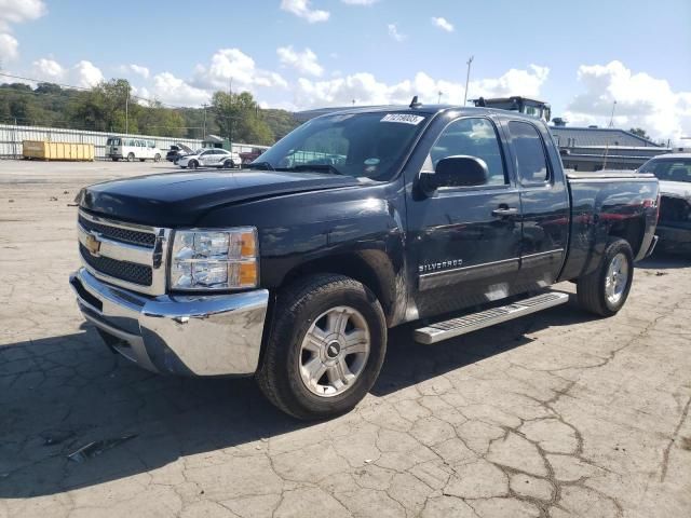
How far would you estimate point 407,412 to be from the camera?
357cm

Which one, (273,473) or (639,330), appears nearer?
(273,473)

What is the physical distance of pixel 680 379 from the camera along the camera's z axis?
14.3ft

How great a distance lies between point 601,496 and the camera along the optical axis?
2756 mm

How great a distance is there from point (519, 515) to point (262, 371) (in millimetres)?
1487

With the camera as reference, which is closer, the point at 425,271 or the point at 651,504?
the point at 651,504

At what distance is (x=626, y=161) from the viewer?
25.4m

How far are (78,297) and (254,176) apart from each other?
4.48 ft

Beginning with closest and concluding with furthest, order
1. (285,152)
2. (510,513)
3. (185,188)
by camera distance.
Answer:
1. (510,513)
2. (185,188)
3. (285,152)

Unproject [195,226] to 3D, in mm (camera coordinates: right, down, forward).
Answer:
(-763, -168, 2834)

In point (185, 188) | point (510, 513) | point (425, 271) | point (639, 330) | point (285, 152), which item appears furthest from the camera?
point (639, 330)

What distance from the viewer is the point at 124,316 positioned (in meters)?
2.98

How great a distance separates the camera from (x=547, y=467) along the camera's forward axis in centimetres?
300

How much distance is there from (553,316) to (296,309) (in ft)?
12.8

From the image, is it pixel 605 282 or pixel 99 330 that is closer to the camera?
pixel 99 330

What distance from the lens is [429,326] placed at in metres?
3.98

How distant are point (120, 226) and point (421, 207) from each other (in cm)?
188

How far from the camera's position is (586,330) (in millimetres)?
5520

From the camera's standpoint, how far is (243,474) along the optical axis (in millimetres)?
2822

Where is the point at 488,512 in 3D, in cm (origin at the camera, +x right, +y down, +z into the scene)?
(67, 118, 260)

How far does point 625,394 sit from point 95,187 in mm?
3931

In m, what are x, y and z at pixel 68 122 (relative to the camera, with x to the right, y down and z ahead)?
(-38.85, -19.16, 77.88)

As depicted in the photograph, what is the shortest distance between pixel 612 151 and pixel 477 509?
1563 inches
